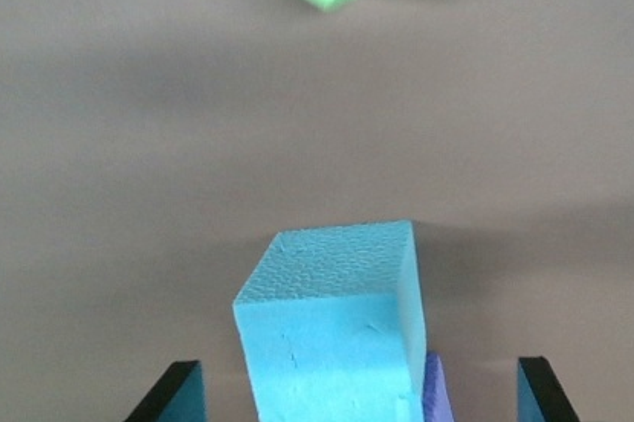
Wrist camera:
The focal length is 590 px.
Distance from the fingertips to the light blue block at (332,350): 4.4 cm.
